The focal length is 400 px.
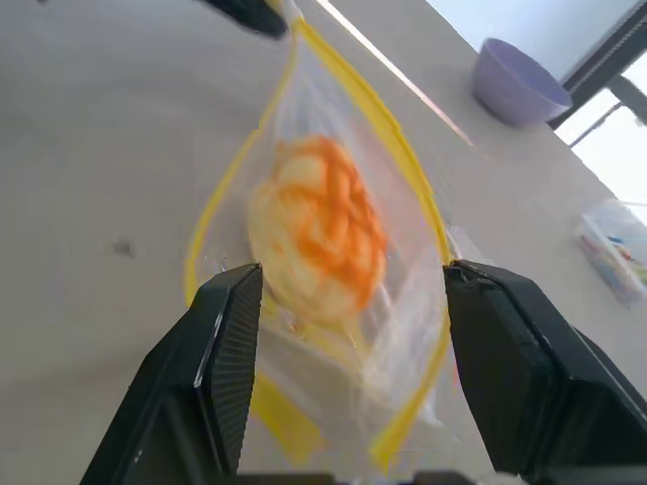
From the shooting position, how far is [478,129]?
48.5 cm

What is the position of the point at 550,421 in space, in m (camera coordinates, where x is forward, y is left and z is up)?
(0.062, -0.037, -0.029)

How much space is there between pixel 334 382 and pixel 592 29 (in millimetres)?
929

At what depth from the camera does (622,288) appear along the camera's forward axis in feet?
1.23

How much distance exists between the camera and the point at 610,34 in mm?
750

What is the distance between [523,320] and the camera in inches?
2.66

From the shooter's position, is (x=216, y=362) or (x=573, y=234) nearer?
(x=216, y=362)

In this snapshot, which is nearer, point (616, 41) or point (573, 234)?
point (573, 234)

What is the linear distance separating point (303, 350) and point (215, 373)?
0.13 m

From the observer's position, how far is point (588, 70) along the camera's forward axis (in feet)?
2.56

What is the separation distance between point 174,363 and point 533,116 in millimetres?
537

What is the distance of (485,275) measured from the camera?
0.08 metres

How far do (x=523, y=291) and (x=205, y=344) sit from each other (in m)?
0.06

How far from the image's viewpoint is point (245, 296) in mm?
85

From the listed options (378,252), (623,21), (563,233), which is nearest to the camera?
(378,252)

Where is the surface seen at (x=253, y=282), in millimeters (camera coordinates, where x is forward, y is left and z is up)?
(95, 15, -10)

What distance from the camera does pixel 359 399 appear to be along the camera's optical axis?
0.603 feet
